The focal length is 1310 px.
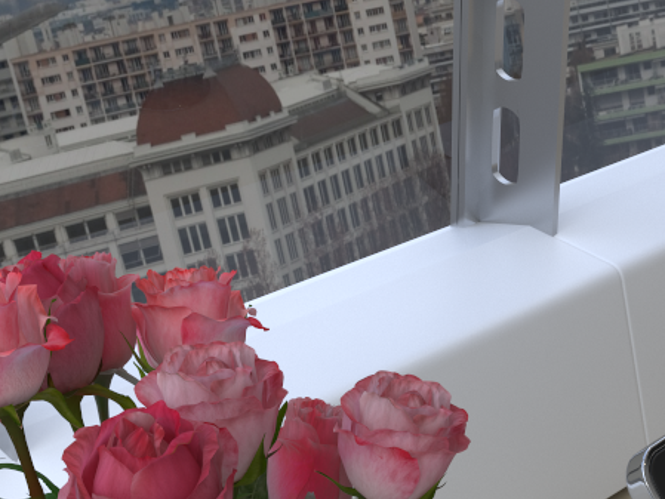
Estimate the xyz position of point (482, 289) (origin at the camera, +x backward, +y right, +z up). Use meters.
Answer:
(-3.23, 0.37, -0.10)

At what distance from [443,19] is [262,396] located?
116 inches

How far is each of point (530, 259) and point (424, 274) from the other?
292 mm

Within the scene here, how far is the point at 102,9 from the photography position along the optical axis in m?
2.79

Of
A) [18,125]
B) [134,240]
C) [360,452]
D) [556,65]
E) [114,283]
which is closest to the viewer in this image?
[360,452]

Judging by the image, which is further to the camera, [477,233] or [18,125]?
[477,233]

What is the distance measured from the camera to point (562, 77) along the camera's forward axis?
330cm

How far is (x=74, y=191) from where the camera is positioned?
290 cm

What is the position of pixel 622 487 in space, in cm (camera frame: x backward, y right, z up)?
(-339, 76, -63)

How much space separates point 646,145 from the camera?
163 inches

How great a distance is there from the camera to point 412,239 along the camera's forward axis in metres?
3.60

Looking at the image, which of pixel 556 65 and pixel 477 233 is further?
pixel 477 233

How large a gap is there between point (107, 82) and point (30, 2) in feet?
0.80

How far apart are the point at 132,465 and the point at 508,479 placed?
109 inches

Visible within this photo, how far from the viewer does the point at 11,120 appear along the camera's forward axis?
2749mm

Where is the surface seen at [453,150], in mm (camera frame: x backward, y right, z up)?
(-3591, 333, 272)

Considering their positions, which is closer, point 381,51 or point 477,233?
point 381,51

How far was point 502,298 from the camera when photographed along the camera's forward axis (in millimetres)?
3194

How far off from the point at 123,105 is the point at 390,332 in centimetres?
78

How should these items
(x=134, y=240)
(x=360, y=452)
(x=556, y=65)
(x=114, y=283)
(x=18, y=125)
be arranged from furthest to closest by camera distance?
1. (x=556, y=65)
2. (x=134, y=240)
3. (x=18, y=125)
4. (x=114, y=283)
5. (x=360, y=452)

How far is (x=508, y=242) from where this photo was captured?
3461 millimetres

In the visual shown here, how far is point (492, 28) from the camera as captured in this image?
344 cm
